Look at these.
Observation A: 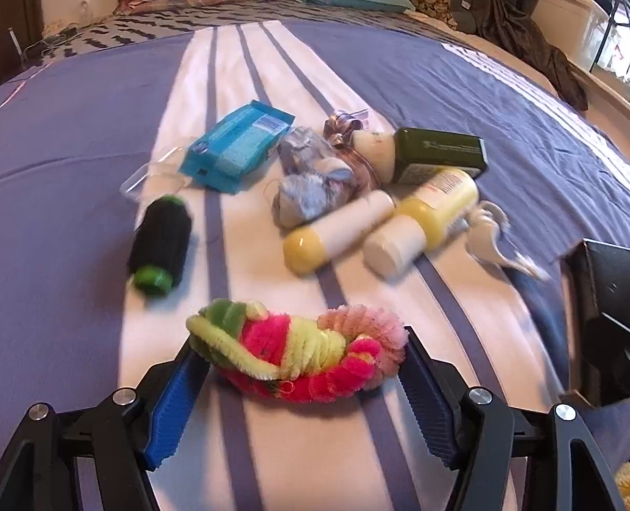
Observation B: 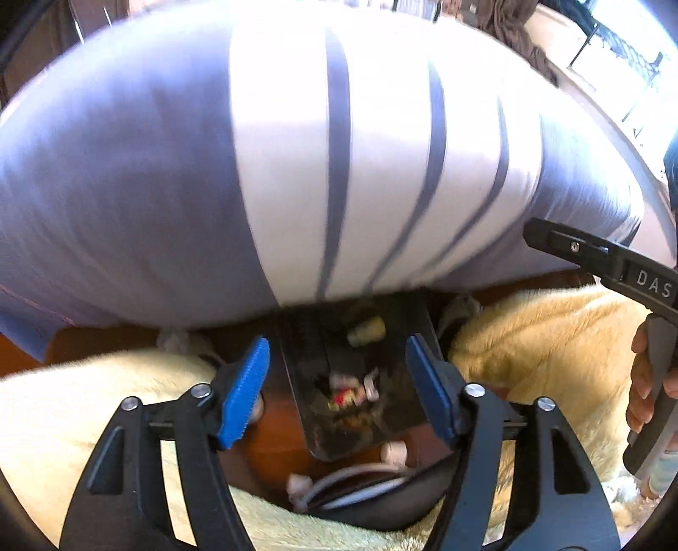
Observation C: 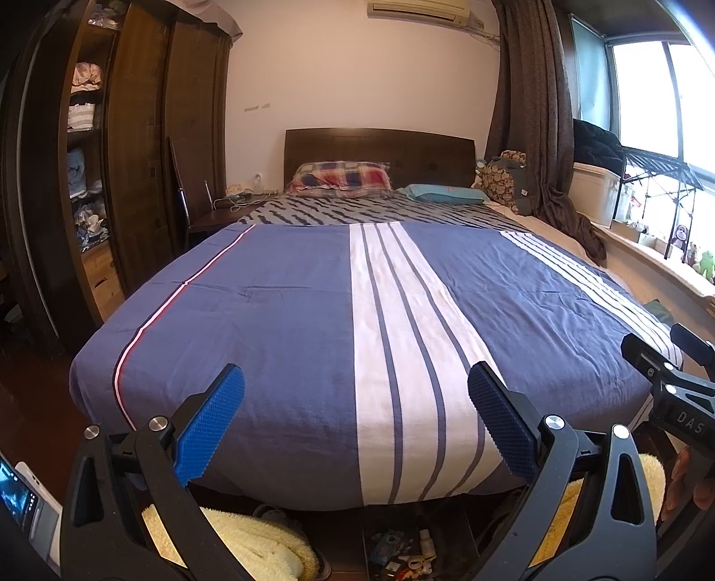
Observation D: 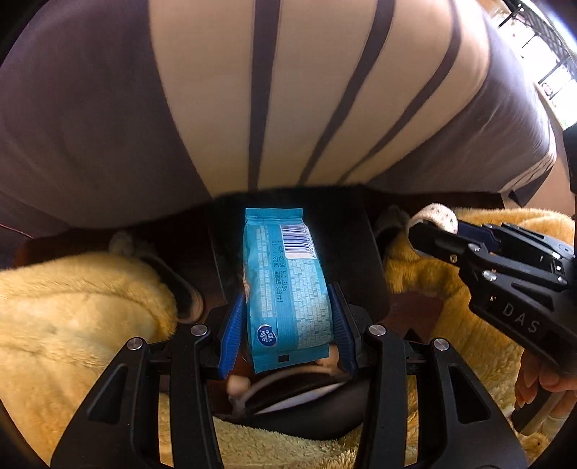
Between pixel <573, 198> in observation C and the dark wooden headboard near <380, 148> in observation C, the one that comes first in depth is pixel <573, 198> in observation C.
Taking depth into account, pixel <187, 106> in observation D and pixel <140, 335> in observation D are 0.24 meters apart.
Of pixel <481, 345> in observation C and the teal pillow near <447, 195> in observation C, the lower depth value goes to pixel <481, 345> in observation C.
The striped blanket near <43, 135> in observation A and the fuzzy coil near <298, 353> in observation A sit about 0.35 meters from each other.
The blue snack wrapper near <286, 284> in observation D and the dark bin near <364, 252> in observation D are 0.19 meters apart.
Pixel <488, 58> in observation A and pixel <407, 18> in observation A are 0.53 meters apart.
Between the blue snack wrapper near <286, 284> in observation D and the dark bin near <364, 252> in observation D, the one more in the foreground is the blue snack wrapper.
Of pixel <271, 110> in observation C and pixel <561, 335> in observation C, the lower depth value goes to pixel <561, 335> in observation C.
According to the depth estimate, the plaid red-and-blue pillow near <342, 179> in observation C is 1.62 meters from the camera.
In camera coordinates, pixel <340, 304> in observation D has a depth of 0.09 meters.
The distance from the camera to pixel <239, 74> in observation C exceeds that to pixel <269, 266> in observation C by 0.93 meters.
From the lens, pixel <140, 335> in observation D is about 0.20 meters away.
